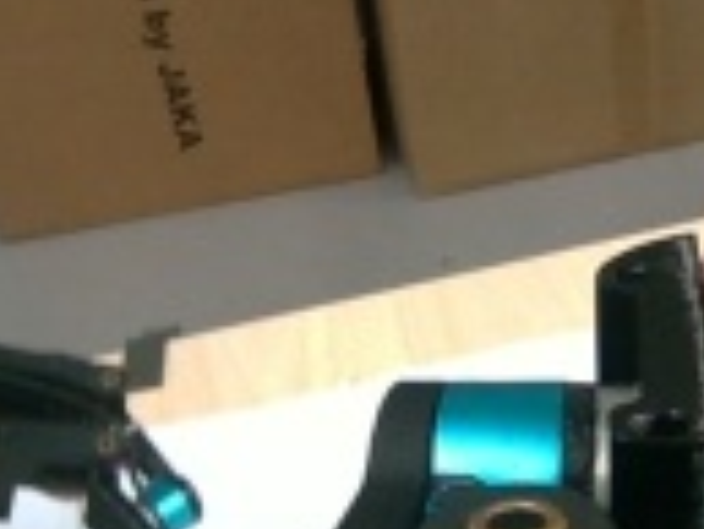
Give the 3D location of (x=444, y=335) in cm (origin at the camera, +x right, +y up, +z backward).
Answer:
(4.9, -3.7, -61.9)

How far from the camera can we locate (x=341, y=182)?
208.8 centimetres

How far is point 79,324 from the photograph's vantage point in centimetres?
183.9

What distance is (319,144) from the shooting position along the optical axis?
6.708 feet

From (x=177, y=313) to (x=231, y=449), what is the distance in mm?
1289

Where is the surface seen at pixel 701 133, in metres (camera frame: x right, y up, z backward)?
(0.616, 0.235, -2.040)

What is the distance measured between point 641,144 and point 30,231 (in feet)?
3.310

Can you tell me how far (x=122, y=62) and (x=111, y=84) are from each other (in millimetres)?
40

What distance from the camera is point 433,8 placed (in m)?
1.856

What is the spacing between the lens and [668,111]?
2.006 meters

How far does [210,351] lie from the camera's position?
0.646 meters

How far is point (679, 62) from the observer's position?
1966 millimetres

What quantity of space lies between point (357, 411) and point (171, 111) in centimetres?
147.9

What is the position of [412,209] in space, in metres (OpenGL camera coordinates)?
(0.104, 0.089, -1.973)

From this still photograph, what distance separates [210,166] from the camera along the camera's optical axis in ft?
6.664

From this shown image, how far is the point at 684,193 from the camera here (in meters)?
1.892
